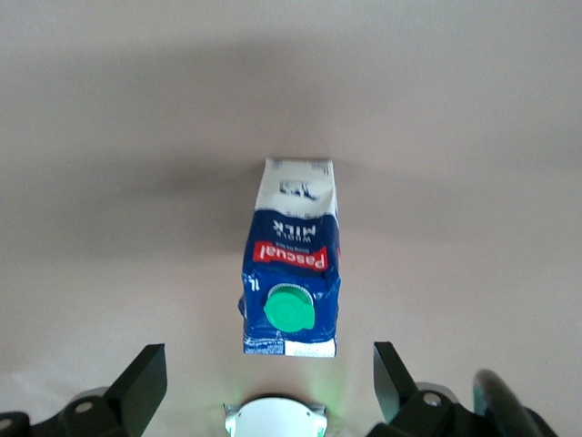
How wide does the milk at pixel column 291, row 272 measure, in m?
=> 0.072
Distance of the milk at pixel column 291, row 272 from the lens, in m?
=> 0.250
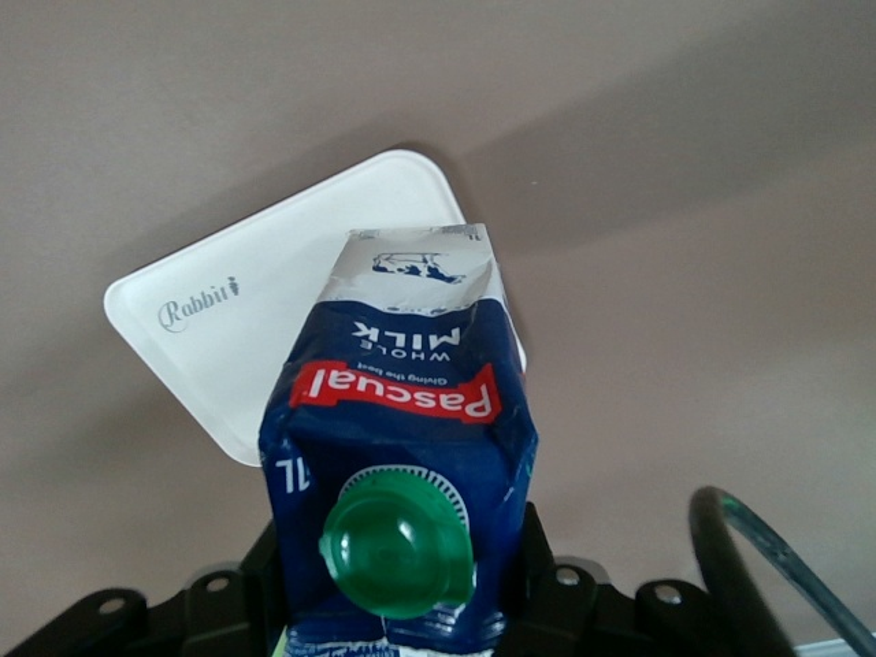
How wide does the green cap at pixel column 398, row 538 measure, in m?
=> 0.031
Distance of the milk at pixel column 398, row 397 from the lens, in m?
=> 0.136
